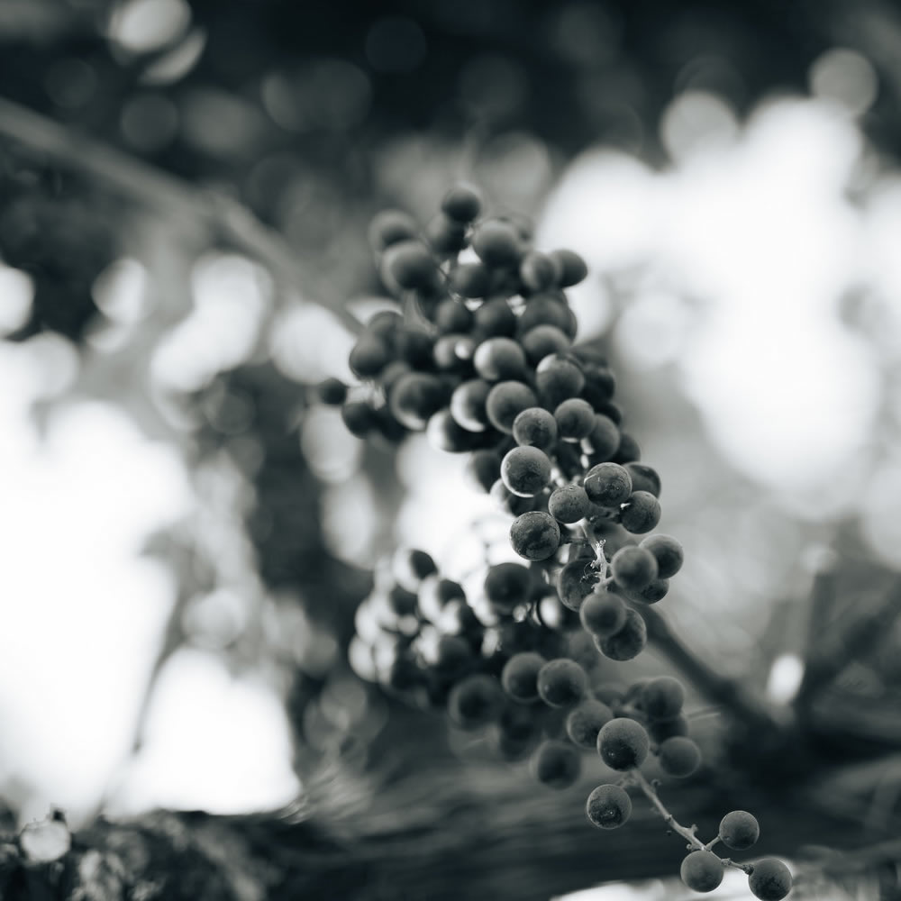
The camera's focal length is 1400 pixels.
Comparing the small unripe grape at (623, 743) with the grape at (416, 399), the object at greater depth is the grape.
